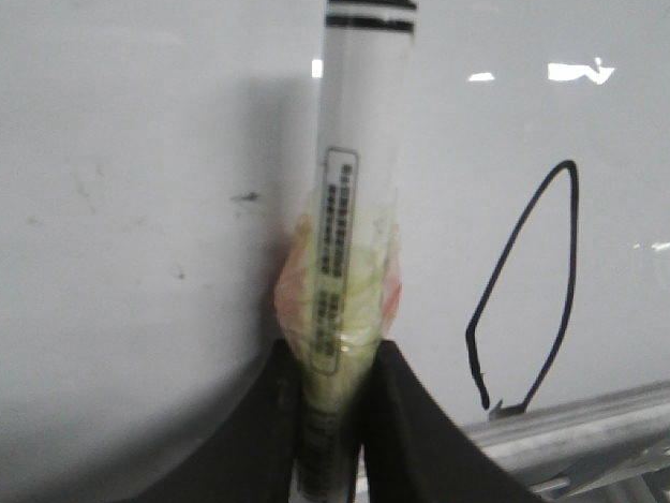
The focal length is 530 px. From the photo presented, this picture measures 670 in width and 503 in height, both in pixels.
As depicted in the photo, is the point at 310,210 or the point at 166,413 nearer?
the point at 310,210

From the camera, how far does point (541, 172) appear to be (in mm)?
145

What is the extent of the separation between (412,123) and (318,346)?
60 millimetres

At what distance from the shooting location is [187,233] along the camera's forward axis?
117 millimetres

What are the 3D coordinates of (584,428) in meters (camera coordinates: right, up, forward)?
(0.083, -0.058, 0.179)

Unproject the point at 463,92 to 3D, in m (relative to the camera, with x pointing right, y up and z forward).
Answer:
(0.032, 0.039, 0.129)

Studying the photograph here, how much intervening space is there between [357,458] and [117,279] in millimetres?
63

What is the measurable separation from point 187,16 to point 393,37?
0.05 meters

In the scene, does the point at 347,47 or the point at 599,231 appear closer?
the point at 347,47

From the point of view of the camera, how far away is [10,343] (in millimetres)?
114

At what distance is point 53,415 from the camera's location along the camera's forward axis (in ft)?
0.40

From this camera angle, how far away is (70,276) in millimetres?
113

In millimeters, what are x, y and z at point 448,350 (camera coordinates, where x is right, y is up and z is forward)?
(33, -28, 154)

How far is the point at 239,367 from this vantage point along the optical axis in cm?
13.0

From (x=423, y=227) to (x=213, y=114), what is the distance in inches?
2.38

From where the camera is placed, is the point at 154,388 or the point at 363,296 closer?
the point at 363,296

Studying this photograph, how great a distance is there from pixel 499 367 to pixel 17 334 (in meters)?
0.13

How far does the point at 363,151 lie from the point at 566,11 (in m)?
0.08

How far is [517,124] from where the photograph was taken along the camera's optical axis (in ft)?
0.45

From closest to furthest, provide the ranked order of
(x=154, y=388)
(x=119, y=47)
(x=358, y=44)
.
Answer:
(x=358, y=44) → (x=119, y=47) → (x=154, y=388)

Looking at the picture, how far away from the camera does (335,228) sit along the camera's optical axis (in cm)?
9.3

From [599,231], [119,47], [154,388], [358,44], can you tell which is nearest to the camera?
[358,44]

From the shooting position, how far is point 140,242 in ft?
0.38
